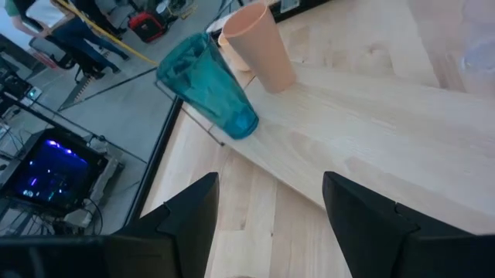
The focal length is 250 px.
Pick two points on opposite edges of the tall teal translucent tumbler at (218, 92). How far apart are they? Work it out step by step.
True size ~ 16.8 cm
Endpoints: (174, 48), (255, 128)
Size in the image = sqrt((255 - 174)**2 + (128 - 48)**2) = 114 px
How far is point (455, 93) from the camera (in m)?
0.280
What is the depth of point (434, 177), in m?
0.243
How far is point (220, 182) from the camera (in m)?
0.441
